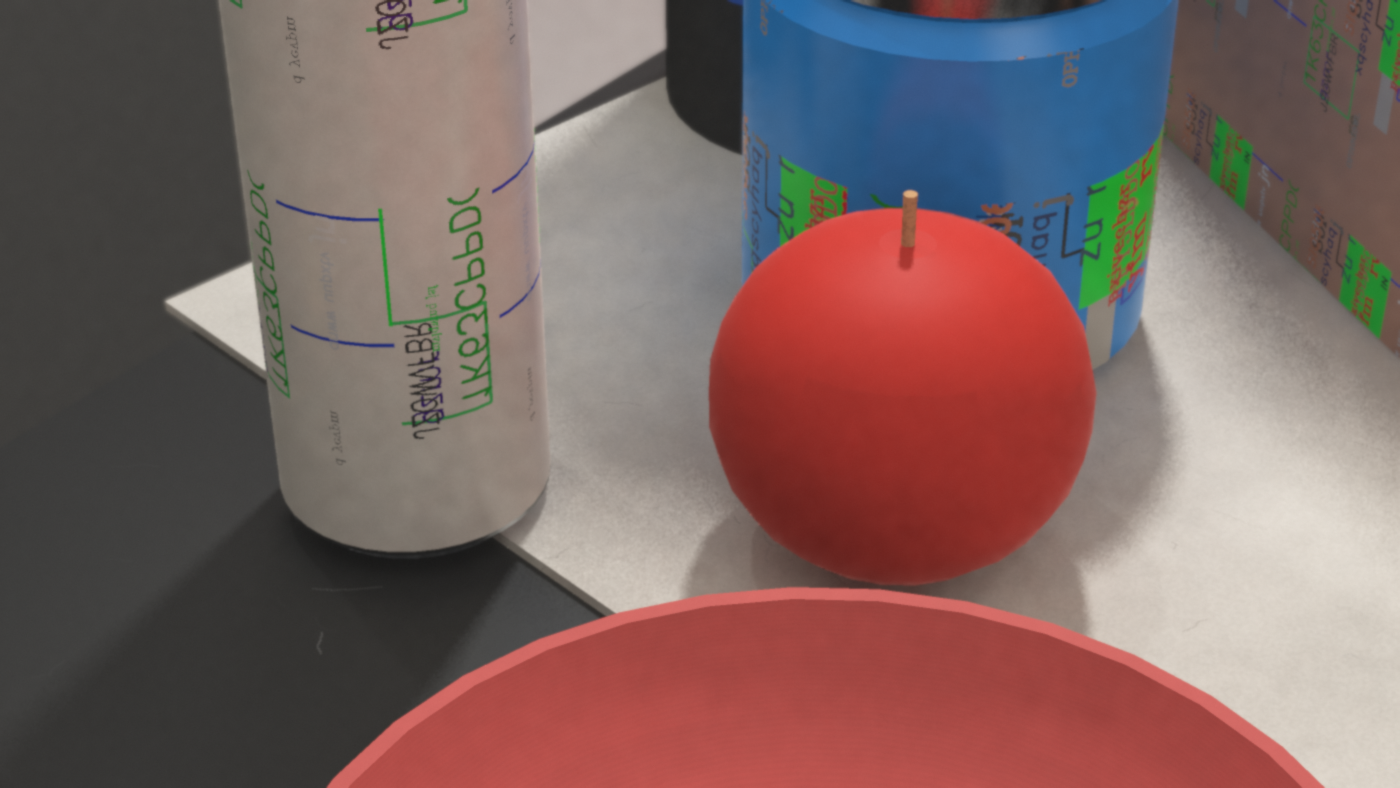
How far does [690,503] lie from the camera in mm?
487

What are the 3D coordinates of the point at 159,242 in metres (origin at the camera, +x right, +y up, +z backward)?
(-0.227, 0.064, -1.039)

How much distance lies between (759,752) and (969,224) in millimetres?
108

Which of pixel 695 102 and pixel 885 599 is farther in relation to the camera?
pixel 695 102

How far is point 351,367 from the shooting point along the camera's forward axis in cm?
44.4

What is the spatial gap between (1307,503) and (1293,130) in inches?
4.01

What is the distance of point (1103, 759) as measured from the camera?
39.4cm

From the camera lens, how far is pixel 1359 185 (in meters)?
0.527

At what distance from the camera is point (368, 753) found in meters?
0.377

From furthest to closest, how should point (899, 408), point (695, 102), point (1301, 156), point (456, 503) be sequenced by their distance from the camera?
1. point (695, 102)
2. point (1301, 156)
3. point (456, 503)
4. point (899, 408)

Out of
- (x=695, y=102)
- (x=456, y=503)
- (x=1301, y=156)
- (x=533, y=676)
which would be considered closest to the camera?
(x=533, y=676)

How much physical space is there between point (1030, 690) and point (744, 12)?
6.53 inches

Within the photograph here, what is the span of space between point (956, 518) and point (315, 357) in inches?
4.65

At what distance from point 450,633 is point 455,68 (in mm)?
109

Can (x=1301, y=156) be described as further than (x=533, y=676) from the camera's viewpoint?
Yes

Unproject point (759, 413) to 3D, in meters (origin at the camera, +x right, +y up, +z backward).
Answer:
(0.010, -0.003, -0.436)

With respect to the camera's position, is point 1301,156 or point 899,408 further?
point 1301,156

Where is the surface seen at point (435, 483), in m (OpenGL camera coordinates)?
(-0.049, -0.017, -0.459)

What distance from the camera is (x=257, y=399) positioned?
1.710ft

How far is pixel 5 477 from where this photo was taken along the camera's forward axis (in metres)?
0.499

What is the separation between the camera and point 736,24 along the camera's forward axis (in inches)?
22.89

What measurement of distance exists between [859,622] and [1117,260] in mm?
129

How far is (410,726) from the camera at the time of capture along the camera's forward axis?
382 millimetres
